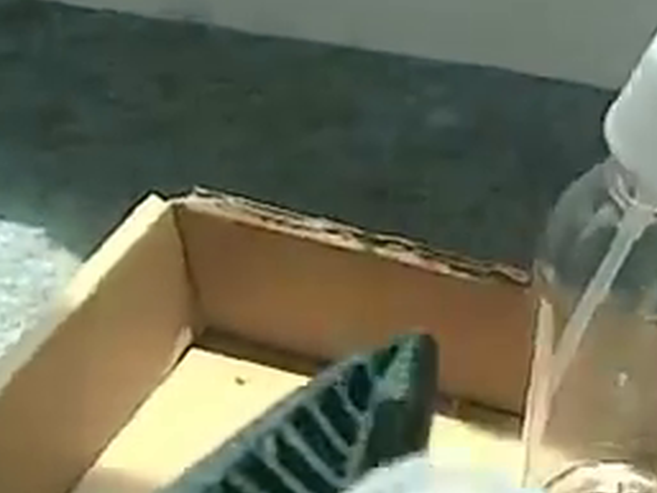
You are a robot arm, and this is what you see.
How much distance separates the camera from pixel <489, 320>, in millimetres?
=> 256
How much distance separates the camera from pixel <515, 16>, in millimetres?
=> 359
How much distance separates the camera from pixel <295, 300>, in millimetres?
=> 278
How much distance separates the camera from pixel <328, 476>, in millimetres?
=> 107
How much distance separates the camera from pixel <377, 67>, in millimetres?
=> 376
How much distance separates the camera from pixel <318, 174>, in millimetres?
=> 339
